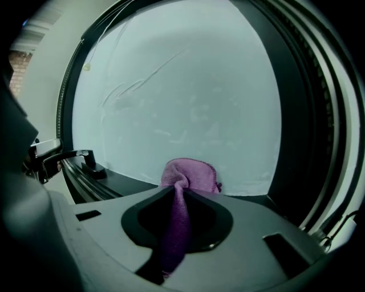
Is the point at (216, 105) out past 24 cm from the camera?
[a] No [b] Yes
[a] No
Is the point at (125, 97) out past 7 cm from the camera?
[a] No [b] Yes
[b] Yes
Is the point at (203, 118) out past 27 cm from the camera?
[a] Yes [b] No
[b] No
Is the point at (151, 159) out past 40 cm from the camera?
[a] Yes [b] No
[b] No
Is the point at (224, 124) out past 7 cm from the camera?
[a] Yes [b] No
[a] Yes
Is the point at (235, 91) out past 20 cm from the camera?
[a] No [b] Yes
[a] No
